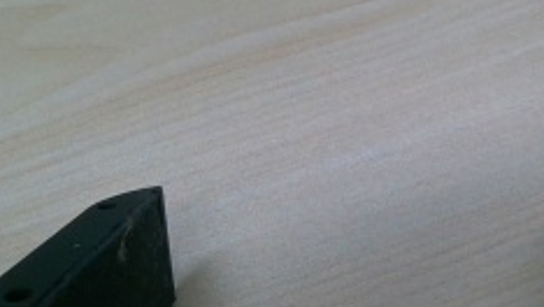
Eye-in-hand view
Is the spot at pixel <252, 305> more than 20 cm from where the picture was taken? Write 1 for yes and 0 for no.
0
Would you say the spot at pixel <412, 75> sits under 6 cm away from the camera? Write 1 for yes and 0 for no.
0
Find the distance between the spot at pixel <31, 52> and the spot at pixel <266, 33>. Reply in plain English.
That's roughly 6.0 cm.
Tell me how far it is between the spot at pixel <349, 147> and the spot at pixel <252, 305>. Reply in plain English.
Best guess: 4.1 cm.
What distance is there between the spot at pixel <412, 75> and the spot at pixel <217, 256>? Reply in plain English.
It's about 6.4 cm.
